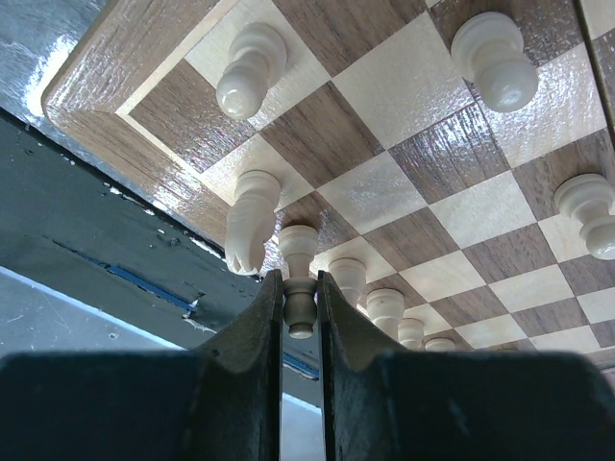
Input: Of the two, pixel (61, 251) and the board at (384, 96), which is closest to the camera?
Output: The board at (384, 96)
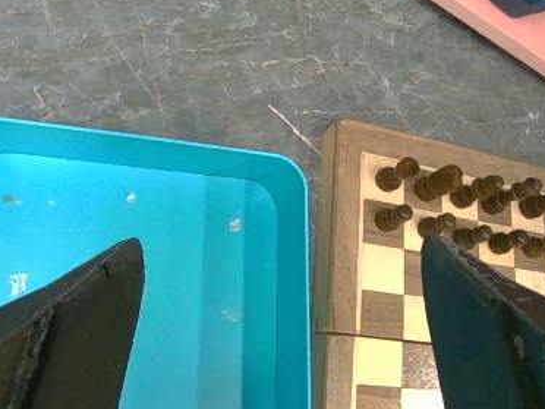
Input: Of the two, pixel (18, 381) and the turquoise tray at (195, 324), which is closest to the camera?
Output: Pixel (18, 381)
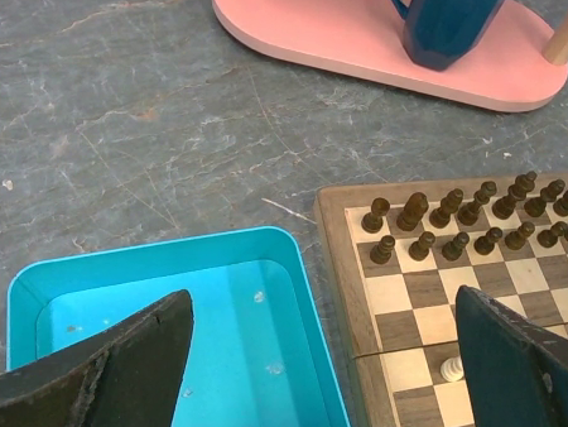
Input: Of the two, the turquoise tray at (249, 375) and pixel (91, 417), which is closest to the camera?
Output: Pixel (91, 417)
